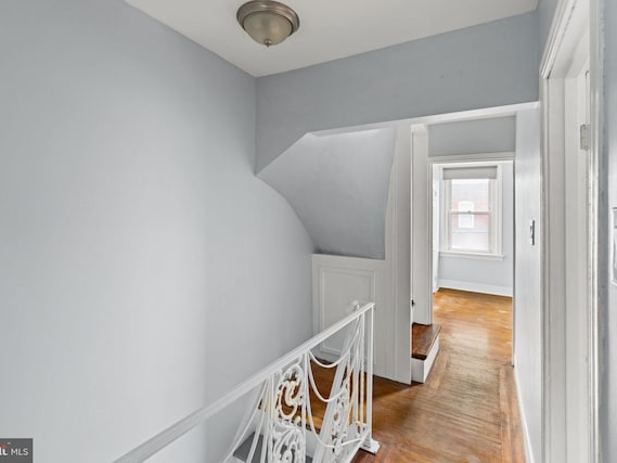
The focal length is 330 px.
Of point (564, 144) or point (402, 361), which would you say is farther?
point (402, 361)

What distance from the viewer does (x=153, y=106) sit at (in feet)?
5.24

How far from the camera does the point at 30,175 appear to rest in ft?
3.86

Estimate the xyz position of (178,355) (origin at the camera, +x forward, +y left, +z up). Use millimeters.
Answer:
(1784, 705, -669)

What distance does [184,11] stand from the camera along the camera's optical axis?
1.50m

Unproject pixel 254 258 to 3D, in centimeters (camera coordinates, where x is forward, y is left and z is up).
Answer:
(233, 38, -19)

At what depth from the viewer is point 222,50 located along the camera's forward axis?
1.86m

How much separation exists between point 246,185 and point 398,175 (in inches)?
48.1

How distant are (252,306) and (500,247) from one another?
175 inches

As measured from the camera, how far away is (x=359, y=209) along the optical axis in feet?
8.99

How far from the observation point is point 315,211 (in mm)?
2790

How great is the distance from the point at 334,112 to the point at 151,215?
114 centimetres

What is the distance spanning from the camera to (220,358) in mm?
2068

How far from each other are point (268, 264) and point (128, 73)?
148cm

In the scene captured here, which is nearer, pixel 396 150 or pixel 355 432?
pixel 355 432

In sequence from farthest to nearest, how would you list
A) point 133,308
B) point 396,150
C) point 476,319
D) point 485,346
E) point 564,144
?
1. point 476,319
2. point 485,346
3. point 396,150
4. point 133,308
5. point 564,144

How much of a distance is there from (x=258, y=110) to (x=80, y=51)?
1.10 meters

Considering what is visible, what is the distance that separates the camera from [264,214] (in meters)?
2.42

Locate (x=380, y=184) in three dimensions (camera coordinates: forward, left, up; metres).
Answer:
(2.63, -0.57, 0.37)

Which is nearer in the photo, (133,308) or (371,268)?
(133,308)

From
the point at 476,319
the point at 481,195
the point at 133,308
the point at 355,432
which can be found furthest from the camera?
the point at 481,195

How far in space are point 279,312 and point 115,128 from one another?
5.71 ft

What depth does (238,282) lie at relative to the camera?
2188mm
